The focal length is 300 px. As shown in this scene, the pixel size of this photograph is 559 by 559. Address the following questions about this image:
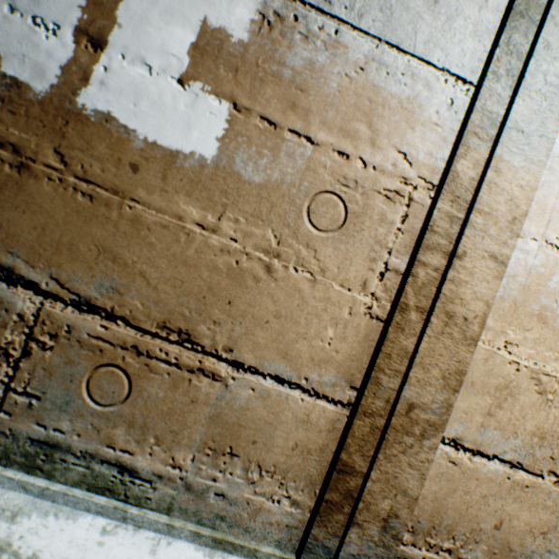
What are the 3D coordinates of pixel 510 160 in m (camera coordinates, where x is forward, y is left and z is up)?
(0.82, -0.62, 0.32)

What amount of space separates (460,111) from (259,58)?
587 millimetres

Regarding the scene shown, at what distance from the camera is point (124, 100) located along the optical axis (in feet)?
2.54

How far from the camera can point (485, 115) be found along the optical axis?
834 mm

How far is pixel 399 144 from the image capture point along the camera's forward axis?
2.80 ft

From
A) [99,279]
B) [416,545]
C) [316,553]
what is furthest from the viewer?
[416,545]

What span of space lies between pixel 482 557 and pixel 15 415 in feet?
4.56

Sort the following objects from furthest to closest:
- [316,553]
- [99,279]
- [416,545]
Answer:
1. [416,545]
2. [316,553]
3. [99,279]

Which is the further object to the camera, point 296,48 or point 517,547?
point 517,547

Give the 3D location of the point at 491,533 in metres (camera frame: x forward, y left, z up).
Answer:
(0.94, -0.64, -0.77)

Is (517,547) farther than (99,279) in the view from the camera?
Yes

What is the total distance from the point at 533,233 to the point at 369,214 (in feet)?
1.66

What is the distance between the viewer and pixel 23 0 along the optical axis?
741mm

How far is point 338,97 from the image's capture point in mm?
829

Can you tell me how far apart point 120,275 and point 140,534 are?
68 centimetres

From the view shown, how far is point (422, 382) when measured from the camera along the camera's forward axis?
83 cm

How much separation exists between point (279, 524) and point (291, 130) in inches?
43.2

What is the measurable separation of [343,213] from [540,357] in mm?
742

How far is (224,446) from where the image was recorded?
2.77 feet

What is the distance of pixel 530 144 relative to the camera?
0.85 meters

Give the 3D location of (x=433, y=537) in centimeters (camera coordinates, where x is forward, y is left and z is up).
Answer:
(92, -45, -76)

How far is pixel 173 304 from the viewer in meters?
0.81

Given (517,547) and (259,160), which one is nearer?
(259,160)
